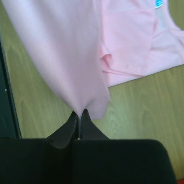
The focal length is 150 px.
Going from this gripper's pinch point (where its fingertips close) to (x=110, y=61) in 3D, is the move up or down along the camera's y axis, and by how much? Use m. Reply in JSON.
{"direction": "up", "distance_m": 0.080}

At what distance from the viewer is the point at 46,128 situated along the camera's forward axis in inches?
11.82

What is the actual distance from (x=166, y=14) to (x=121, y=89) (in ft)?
0.55

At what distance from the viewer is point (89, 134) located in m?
0.09

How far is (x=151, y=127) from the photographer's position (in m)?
0.31

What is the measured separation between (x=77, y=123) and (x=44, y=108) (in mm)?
207

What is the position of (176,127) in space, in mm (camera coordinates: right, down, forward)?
(171, 73, 309)

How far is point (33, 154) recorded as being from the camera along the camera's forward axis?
0.03 metres

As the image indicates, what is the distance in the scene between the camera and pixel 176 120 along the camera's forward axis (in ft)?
1.01

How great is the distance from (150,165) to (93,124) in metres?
0.07

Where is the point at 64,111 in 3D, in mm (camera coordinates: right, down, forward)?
(-54, 39, 300)

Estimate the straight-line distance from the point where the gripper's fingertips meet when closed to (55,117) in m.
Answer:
0.17

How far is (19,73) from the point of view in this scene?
29.3 centimetres

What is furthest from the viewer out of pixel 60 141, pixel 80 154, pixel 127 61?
pixel 127 61

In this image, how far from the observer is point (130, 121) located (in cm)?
30.5

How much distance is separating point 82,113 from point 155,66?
8.93 inches

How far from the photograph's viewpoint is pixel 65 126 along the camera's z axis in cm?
9.9

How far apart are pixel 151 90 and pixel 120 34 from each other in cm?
12.5

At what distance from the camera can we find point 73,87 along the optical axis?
126mm

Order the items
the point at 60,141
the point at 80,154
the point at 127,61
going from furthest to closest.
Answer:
the point at 127,61
the point at 60,141
the point at 80,154

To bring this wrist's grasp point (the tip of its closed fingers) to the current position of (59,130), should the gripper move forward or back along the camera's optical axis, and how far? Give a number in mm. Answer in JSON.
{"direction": "back", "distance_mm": 56}

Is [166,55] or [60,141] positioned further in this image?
[166,55]

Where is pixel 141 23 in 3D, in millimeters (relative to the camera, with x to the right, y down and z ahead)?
(95, -132, 292)

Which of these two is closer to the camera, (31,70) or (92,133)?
(92,133)

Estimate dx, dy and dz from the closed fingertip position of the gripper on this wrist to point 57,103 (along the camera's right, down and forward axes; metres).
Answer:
(-0.058, 0.004, 0.150)

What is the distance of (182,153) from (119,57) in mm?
237

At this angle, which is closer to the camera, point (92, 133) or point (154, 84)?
point (92, 133)
